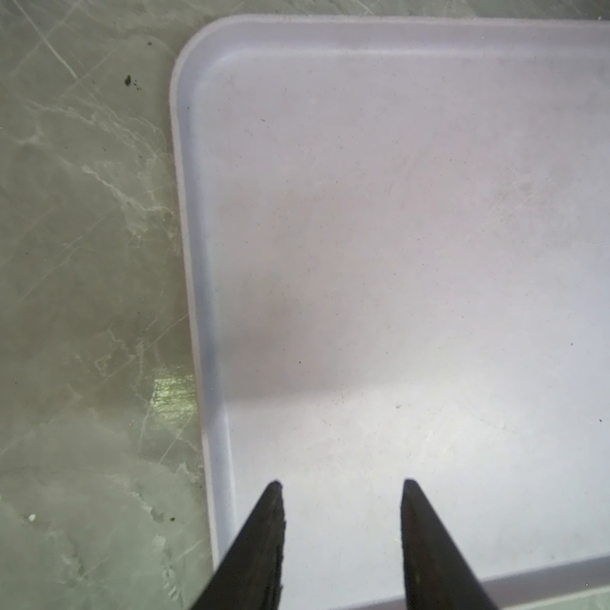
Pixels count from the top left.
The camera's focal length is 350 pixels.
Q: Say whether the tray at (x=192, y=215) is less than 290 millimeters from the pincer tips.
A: Yes.
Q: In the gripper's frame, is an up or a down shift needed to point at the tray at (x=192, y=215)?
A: Up.
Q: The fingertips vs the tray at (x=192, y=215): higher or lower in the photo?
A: Lower.
